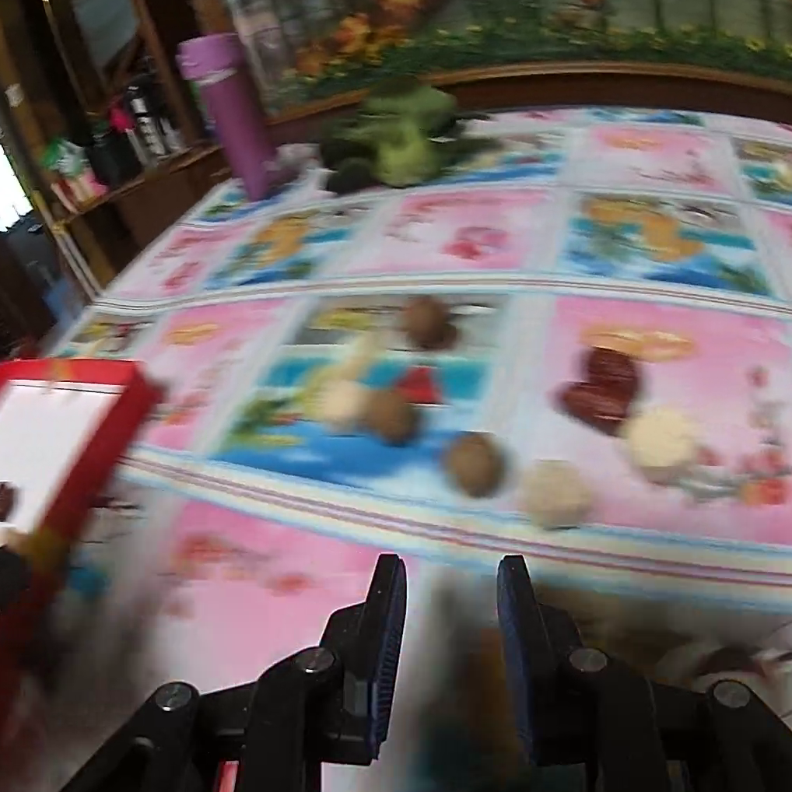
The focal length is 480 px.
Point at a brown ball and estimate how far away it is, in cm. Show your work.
Location: (471, 460)
Endpoints: (455, 484), (495, 444)
Span in pixels = sqrt((495 - 455)^2 + (484 - 444)^2) = 57 px
Real span ≈ 1.9 cm
Depth = focal length * real span / span in pixels = 480 * 1.9 / 57 = 16.0 cm
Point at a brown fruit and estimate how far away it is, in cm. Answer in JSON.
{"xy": [601, 408], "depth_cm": 16.6}
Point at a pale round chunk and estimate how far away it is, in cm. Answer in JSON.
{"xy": [557, 499], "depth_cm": 14.3}
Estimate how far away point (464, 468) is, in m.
0.158
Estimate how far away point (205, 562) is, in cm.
17.0
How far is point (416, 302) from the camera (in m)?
0.212
